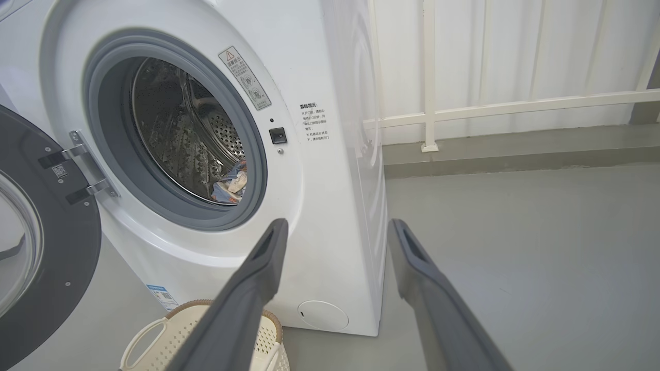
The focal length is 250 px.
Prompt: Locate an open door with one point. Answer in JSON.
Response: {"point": [47, 247]}

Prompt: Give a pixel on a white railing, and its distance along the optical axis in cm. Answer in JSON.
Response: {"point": [428, 77], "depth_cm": 93.6}

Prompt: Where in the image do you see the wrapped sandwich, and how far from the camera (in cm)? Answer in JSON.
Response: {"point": null, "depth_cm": null}

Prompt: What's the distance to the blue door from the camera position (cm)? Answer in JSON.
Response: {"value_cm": null}

